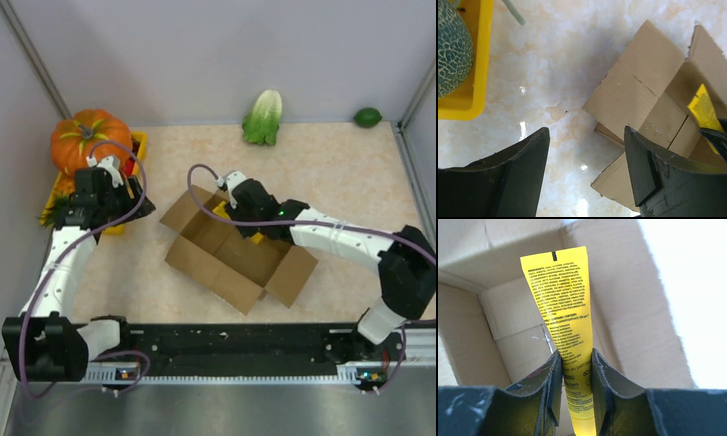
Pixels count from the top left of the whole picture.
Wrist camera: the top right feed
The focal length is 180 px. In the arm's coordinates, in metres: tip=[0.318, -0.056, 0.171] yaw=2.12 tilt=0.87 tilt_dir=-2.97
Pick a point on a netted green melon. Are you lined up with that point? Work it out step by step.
Netted green melon: at (451, 50)
Where the gripper would land if it went straight down: (549, 113)
Offset right in the image ≈ -0.104 m
Offset up in the image ≈ 0.071 m
Image right, in the arm's axes = (cos(yaw), sin(yaw)) = (cos(2.12), sin(2.12)) = (-0.522, 0.853)
Image up, in the arm's axes = (-sin(yaw), cos(yaw)) = (-0.853, -0.522)
Move = offset right · image right + offset up · image up = -0.104 · (-0.522, 0.853) + 0.071 · (-0.853, -0.522) = (-0.006, -0.126) m
New position = tip + move = (0.318, -0.056) + (-0.006, -0.126) = (0.312, -0.182) m
Distance to move = √((-0.006)² + (-0.126)²) = 0.126 m
Lined up (within 0.02 m)? 0.126 ≥ 0.02, so no
